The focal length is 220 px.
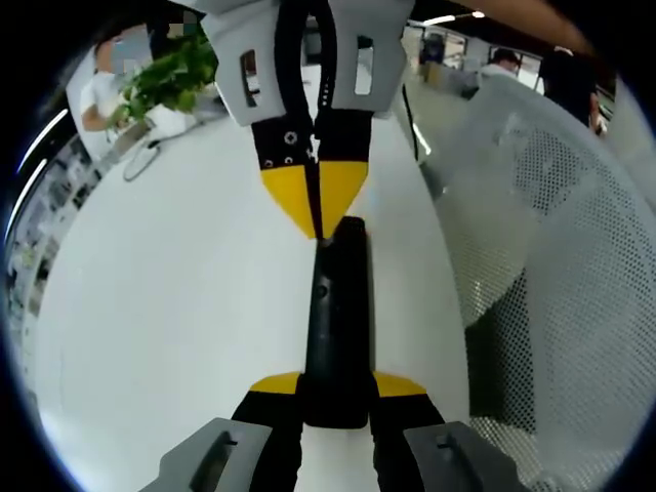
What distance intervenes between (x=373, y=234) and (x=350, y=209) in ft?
0.115

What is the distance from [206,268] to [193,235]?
5.4 centimetres

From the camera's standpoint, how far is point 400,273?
16.1 cm

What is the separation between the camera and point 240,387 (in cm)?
12.0

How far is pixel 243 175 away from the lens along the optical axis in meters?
0.241

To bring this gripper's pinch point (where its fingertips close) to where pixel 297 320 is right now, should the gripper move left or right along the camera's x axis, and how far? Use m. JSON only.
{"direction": "left", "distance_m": 0.026}

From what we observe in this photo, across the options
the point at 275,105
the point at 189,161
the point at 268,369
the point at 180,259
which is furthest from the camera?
the point at 189,161

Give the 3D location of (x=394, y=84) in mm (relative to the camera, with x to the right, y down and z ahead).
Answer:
(21, -68, 60)

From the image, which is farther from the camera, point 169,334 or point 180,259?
point 180,259

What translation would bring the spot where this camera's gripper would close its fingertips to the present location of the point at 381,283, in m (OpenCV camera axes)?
(0.034, -0.036, 0.034)

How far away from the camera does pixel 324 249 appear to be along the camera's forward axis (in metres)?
0.158

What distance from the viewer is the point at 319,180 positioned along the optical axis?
94 millimetres

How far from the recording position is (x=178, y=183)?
0.255 meters

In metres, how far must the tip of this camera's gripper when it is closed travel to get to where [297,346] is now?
0.028

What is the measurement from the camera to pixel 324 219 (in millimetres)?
105

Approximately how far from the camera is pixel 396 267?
0.164m

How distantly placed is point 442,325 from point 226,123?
54.8 centimetres

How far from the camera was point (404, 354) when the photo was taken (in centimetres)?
13.0

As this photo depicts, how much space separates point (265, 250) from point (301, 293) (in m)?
0.053

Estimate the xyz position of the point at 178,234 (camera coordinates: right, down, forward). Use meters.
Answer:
(-0.182, -0.033, 0.197)

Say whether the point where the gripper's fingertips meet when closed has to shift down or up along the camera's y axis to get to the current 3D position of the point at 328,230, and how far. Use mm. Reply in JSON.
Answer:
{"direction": "up", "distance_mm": 68}

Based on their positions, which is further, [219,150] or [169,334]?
[219,150]

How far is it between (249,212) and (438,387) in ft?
0.731

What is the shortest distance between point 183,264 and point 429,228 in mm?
236

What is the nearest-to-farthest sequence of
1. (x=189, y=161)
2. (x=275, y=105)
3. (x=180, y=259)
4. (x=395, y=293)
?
(x=275, y=105), (x=395, y=293), (x=180, y=259), (x=189, y=161)

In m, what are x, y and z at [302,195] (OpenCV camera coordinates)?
(-0.017, -0.031, 0.094)
